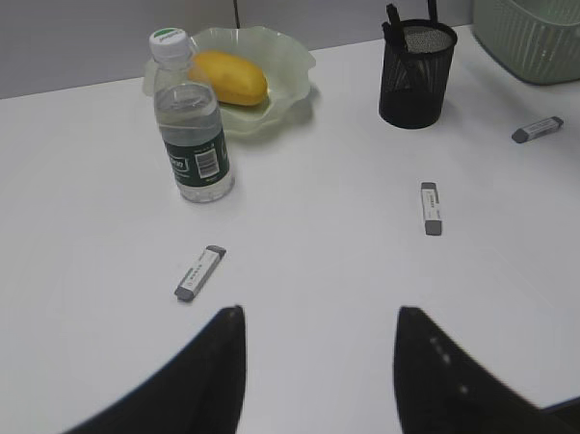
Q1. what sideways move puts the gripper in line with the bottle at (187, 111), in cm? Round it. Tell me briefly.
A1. Measured sideways from the fingers, the position of the bottle at (187, 111) is 11 centimetres left.

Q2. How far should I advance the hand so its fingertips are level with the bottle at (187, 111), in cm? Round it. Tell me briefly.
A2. The approach depth from the fingertips to the bottle at (187, 111) is about 33 centimetres.

